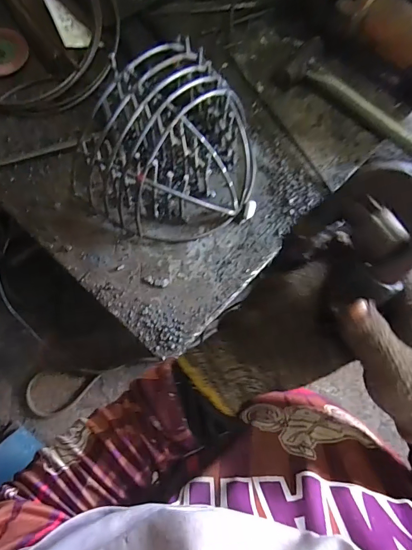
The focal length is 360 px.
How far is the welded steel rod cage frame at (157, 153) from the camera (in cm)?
43.8
